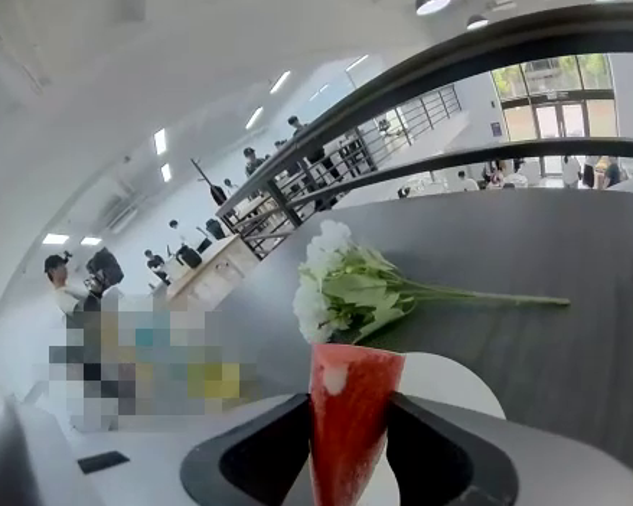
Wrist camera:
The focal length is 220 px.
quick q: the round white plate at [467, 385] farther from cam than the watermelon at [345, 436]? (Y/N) Y.
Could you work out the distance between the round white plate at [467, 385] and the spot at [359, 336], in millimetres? ~131 millimetres.
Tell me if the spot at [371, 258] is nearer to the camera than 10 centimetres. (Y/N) N.
